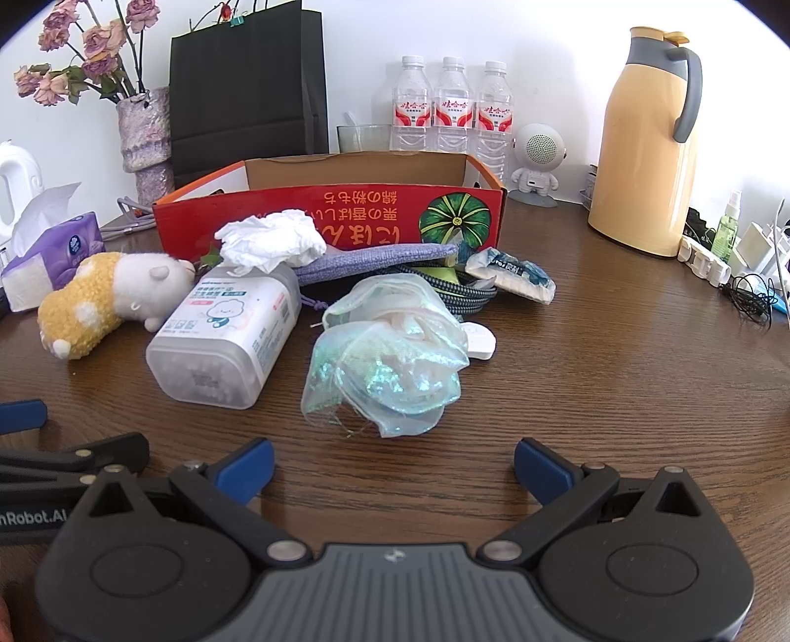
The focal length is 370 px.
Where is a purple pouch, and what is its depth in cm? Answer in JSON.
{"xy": [375, 260], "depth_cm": 21.9}
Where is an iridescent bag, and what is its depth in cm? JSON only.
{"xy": [390, 361], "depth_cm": 13.2}
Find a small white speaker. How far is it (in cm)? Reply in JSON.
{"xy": [538, 163], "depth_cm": 47.4}
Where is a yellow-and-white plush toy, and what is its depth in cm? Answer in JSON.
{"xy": [103, 301], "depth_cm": 20.7}
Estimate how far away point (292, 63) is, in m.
0.373
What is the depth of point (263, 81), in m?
0.392
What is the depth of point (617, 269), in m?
0.329
